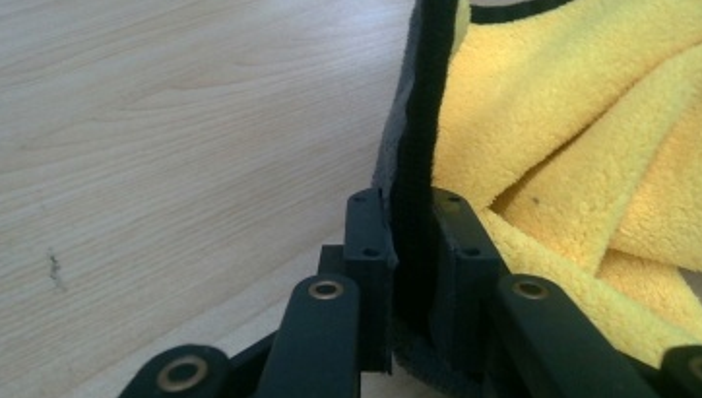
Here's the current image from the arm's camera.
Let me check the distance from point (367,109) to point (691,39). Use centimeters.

Roughly 11.0 cm.

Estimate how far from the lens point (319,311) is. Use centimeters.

Looks like 6.6 cm.

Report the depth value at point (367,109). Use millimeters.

Looks like 180 mm.

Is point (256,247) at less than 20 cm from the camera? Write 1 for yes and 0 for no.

1

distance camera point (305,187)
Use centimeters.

Roughly 15.8 cm.

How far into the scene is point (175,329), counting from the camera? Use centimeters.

The camera is 13.0 cm from point (175,329).

